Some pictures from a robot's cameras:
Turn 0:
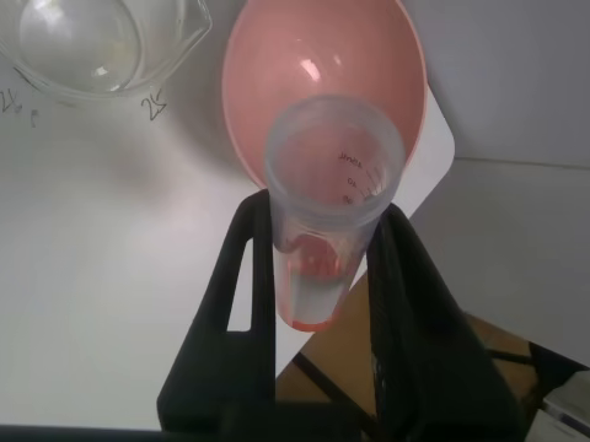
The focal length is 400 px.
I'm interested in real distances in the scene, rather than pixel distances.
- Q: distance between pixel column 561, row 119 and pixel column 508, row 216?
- 157 mm
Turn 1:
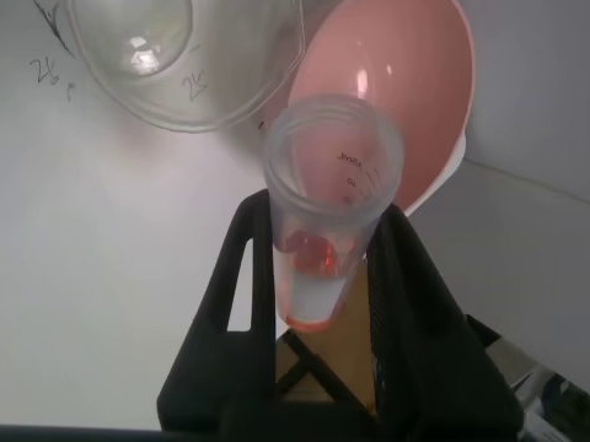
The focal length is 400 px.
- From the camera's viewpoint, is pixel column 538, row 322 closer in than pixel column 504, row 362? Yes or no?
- yes
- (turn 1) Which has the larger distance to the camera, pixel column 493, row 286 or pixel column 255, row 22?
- pixel column 493, row 286
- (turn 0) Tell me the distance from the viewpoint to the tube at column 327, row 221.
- 102 mm
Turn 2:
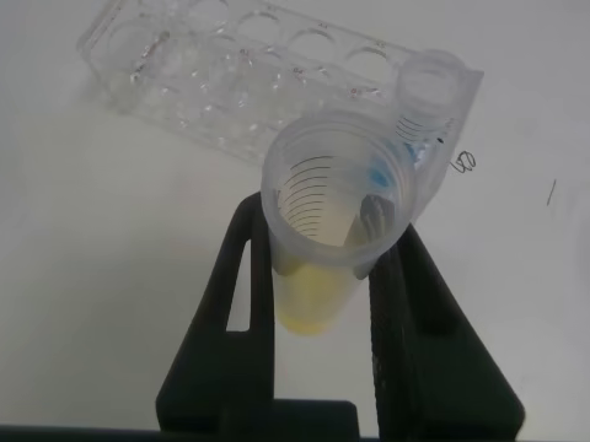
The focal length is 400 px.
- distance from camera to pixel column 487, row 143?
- 297 mm
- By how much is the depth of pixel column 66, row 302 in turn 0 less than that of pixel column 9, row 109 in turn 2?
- 62 mm
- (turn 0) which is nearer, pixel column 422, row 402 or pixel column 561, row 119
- pixel column 422, row 402
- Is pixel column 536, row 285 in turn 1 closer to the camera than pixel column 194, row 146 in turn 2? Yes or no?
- no
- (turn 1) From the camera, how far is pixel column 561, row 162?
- 347 mm
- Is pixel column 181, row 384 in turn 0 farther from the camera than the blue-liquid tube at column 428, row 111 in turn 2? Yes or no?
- no
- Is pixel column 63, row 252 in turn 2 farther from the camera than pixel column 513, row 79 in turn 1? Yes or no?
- no
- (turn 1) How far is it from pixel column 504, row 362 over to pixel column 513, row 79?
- 2250 mm
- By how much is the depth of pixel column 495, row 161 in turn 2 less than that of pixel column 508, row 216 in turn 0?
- 158 mm
